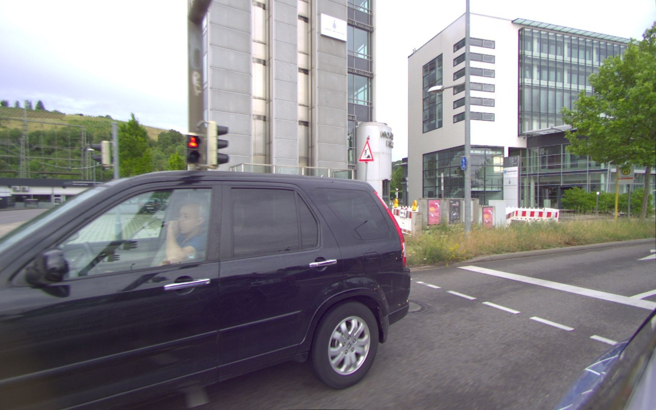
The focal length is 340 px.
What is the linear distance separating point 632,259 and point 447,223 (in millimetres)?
4832

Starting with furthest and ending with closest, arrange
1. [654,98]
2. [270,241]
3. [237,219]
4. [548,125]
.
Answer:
[548,125]
[654,98]
[270,241]
[237,219]

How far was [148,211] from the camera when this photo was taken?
2017 mm

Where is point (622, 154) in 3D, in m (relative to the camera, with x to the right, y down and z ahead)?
(16.85, -2.50, 19.15)

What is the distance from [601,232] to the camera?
1268 cm

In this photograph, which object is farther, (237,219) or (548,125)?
(548,125)

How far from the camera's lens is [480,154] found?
136ft

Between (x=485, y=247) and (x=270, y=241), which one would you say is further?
(x=485, y=247)

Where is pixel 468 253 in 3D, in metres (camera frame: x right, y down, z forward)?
(3.74, 1.30, 8.73)

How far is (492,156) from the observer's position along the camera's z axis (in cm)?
4433

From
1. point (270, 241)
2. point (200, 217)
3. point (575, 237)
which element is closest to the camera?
point (200, 217)

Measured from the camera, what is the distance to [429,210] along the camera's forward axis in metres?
12.0

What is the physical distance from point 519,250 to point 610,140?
11.2 meters

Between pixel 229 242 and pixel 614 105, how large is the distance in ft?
69.4

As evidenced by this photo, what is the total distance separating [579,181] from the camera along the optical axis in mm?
38741

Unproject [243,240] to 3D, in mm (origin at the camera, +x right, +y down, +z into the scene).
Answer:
(-895, 425, 3771)

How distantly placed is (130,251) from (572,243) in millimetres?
12714

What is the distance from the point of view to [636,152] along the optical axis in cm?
1879

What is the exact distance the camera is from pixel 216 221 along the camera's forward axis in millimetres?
2491

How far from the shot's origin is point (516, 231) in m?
10.7

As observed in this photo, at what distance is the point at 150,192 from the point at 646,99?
66.2ft

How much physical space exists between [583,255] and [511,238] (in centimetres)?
179
